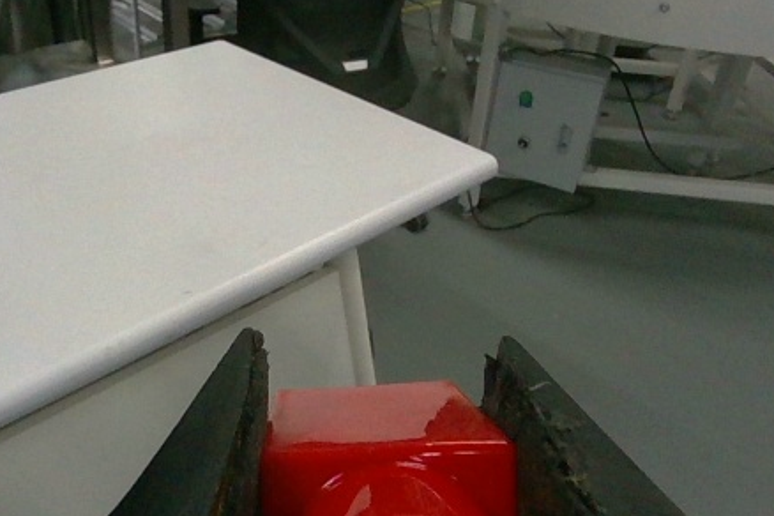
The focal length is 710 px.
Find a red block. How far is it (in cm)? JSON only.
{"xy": [386, 472], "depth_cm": 8.0}
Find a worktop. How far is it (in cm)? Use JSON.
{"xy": [45, 205], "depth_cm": 63.5}
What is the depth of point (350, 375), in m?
0.873
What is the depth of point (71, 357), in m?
0.466
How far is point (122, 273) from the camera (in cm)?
54.9
